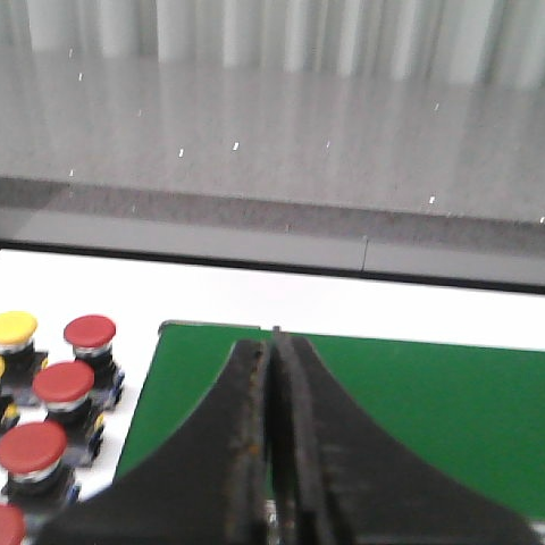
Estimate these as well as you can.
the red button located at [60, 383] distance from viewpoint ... 36.9 cm.
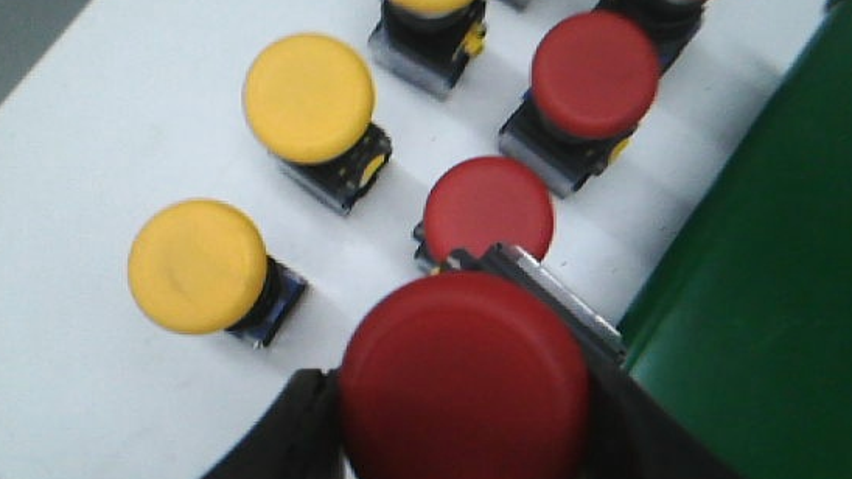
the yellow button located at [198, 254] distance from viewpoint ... 21.6 cm.
